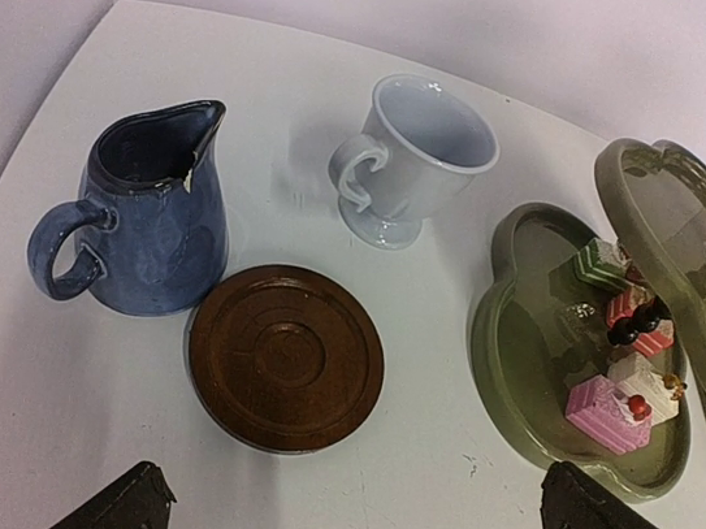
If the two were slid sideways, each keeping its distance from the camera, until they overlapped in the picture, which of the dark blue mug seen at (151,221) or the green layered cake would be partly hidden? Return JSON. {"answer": "the green layered cake"}
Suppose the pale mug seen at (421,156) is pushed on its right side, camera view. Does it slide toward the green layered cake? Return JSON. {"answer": "no"}
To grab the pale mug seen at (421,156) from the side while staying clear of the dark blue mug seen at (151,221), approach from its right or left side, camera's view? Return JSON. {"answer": "right"}
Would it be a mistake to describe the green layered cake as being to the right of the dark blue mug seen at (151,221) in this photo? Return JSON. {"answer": "no"}
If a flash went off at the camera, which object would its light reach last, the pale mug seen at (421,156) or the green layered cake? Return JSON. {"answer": "the green layered cake"}
